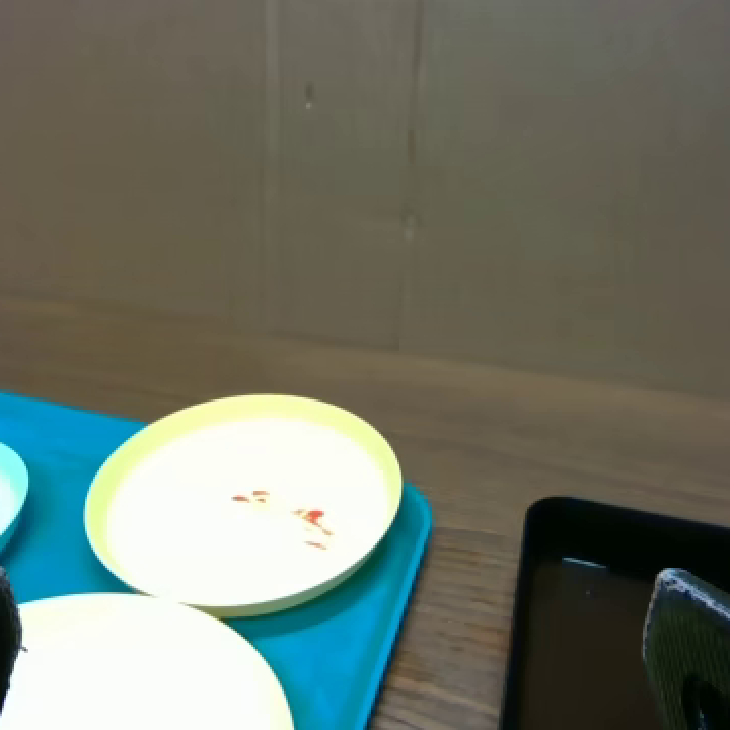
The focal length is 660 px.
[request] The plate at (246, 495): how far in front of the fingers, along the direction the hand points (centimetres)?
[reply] Around 26.3 centimetres forward.
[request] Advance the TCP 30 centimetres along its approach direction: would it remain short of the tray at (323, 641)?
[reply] no
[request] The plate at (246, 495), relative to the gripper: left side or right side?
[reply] My answer: left.
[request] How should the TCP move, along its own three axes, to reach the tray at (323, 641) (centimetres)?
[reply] The fingertips will meet the tray at (323, 641) after a gripper-frame move of 0.4 centimetres left, 18.4 centimetres down and 16.1 centimetres forward.
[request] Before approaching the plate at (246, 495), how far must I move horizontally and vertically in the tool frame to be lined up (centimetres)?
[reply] It's 5.3 centimetres left and 17.2 centimetres down in the gripper's frame.
